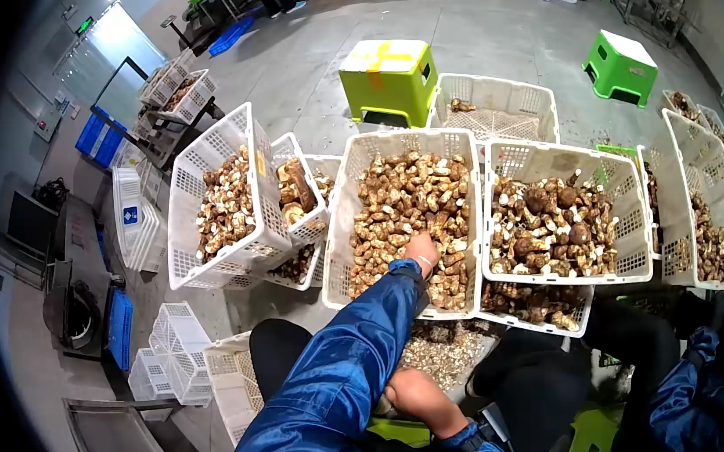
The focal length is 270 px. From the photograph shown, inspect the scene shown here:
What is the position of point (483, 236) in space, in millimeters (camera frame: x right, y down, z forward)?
(262, 23, 539)

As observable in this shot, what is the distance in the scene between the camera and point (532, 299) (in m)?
0.60

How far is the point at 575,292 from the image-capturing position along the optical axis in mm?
560

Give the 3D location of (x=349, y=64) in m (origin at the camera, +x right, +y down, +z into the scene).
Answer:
(-0.068, -0.684, 0.993)

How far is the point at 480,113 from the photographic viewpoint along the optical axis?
105.9 centimetres

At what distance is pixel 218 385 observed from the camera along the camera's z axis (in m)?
0.84

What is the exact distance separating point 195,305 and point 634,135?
103.35 inches

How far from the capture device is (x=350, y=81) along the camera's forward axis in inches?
39.90

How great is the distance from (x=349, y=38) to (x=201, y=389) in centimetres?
249.0

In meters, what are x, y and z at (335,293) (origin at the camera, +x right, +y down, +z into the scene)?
(-0.068, 0.171, 0.666)

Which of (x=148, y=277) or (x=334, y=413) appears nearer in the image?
(x=334, y=413)

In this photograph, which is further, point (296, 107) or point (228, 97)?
point (228, 97)

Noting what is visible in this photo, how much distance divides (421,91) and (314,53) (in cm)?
131.4

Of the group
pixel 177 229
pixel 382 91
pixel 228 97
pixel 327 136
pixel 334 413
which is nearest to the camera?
pixel 334 413

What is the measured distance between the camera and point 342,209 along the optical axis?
0.71 meters

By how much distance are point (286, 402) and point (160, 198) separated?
2.45 meters

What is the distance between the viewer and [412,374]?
369mm

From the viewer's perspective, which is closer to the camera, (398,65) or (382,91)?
(398,65)

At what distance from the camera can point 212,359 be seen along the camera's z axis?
922 mm

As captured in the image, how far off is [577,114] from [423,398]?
4.557 ft

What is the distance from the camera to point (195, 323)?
3.765 feet

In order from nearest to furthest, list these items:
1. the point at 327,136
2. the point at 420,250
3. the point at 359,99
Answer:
1. the point at 420,250
2. the point at 359,99
3. the point at 327,136

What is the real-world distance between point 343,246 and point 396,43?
2.867 ft
